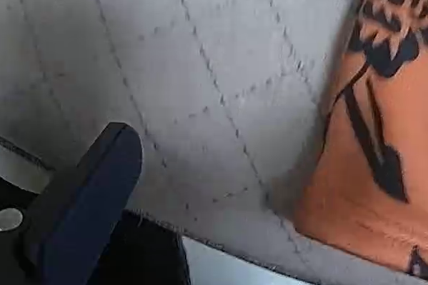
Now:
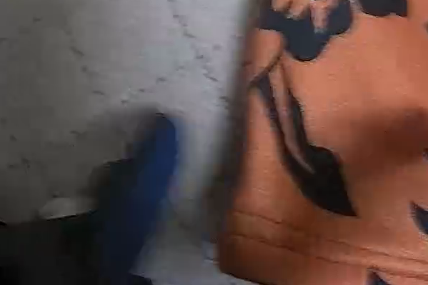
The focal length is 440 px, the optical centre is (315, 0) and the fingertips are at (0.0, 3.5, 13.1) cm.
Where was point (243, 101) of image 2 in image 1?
[330, 104]
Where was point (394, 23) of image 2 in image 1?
out of view
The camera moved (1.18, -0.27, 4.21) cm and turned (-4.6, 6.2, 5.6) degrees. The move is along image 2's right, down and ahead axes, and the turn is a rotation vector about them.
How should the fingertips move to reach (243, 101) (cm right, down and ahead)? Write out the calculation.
In image 1: (330, 104)
Lens distortion: small
Corrected for the turn = (330, 104) rotated by (4.6, -6.2, -5.6) degrees = (291, 68)
Parallax in x = 291 - 243 = 48 px
Pixels from centre = 291 - 315 = -24 px
Depth = (focal length * move right - pixels from centre * move ahead) / parallax = (440 * 1.18 - (-24) * 4.21) / 48 = (519.2 - (-101.04)) / 48 = 620.24 / 48 = 12.9 cm
Right of the camera = (x - centre x) * depth / focal length = (243 - 315) * 12.9 / 440 = -2.1 cm
Down from the camera = (y - centre y) * depth / focal length = (101 - 0) * 12.9 / 440 = 3.0 cm
From the fingertips = (right, down, depth) - fingertips = (-2.1, 3.0, 12.9) - (0.0, 3.5, 13.1) = (-2.1, -0.5, -0.2) cm
Between the fingers? maybe
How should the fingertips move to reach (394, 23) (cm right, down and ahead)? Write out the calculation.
In image 1: out of view, so can't triangulate
Depth: about 14.7 cm
Right of the camera = (x - centre x) * depth / focal length = (394 - 315) * 14.7 / 440 = 2.6 cm
Down from the camera = (y - centre y) * depth / focal length = (23 - 0) * 14.7 / 440 = 0.8 cm
From the fingertips = (right, down, depth) - fingertips = (2.6, 0.8, 14.7) - (0.0, 3.5, 13.1) = (2.6, -2.7, 1.6) cm
Between the fingers? no
